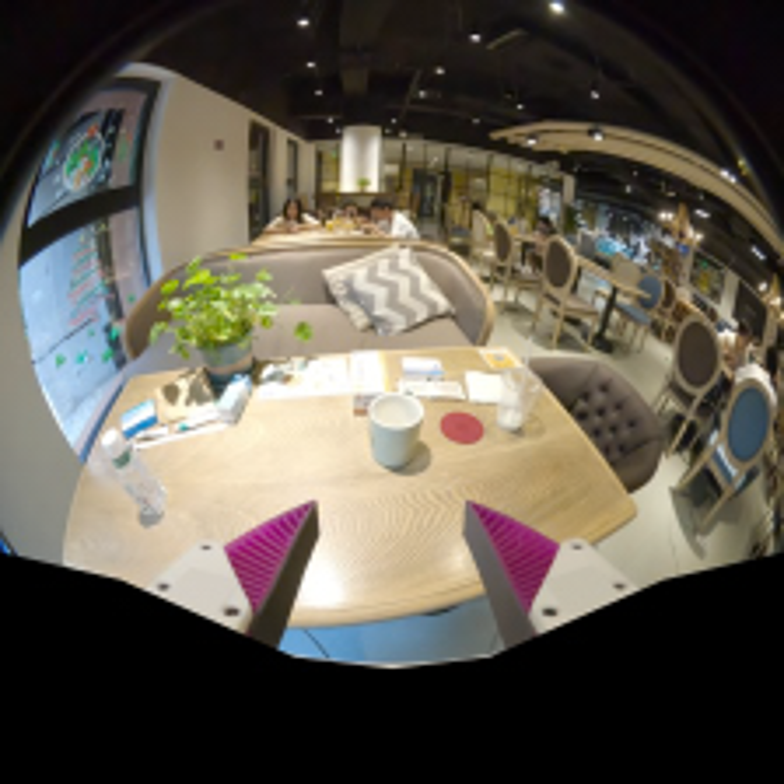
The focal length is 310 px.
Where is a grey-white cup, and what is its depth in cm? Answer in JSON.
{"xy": [397, 428], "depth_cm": 44.4}
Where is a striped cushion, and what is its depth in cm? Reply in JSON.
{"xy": [390, 288], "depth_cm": 135.8}
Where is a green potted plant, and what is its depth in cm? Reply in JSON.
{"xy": [218, 316], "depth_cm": 53.8}
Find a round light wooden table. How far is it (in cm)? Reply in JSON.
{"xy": [351, 491], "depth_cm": 46.1}
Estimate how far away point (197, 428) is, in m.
0.535
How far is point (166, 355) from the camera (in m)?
1.068
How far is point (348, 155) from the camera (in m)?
3.914
